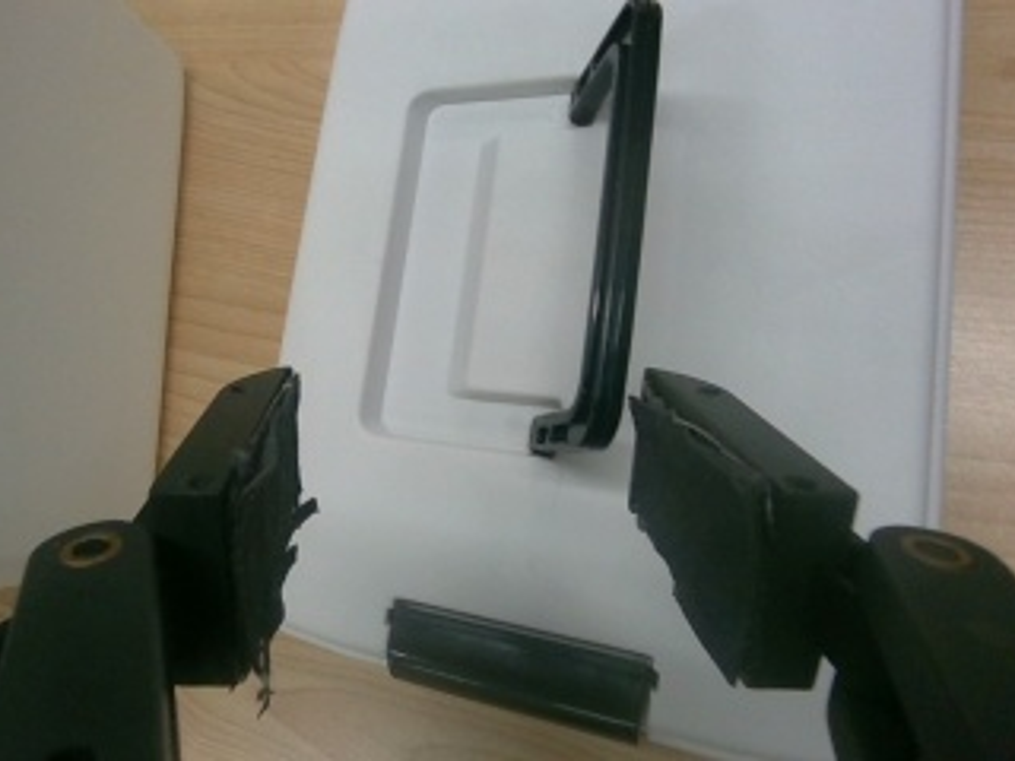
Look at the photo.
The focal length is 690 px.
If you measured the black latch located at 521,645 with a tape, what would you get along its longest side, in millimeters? Around 68 mm, longest side.
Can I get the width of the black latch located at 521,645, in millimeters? Probably around 22 mm.
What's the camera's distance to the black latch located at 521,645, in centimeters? The black latch located at 521,645 sits about 17.7 cm away.
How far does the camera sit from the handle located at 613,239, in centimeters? Maybe 14.9 cm.
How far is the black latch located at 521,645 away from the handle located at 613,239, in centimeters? About 10.4 cm.
